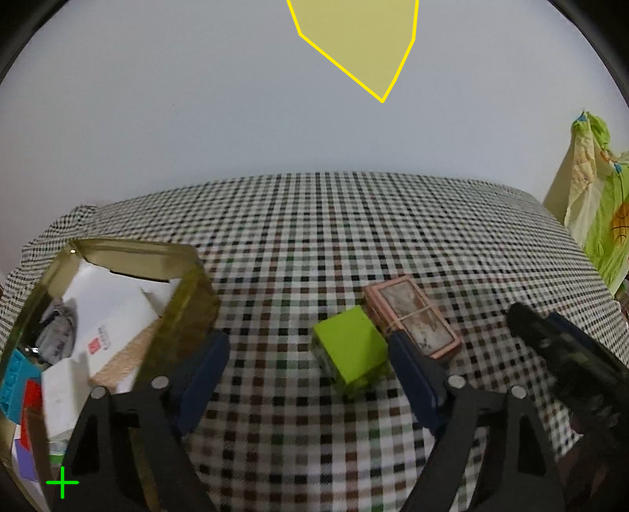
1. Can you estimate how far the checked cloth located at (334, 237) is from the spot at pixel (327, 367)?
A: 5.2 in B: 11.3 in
A
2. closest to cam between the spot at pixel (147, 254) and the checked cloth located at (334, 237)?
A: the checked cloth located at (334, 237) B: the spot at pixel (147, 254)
B
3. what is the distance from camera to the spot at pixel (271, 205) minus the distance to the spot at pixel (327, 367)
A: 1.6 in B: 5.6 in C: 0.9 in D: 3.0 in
B
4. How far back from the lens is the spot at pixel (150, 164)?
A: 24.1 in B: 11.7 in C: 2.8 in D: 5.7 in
B
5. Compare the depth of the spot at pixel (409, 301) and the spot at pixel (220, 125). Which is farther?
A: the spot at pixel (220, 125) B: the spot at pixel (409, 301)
A
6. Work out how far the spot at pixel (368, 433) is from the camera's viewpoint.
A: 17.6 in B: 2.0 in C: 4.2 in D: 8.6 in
C
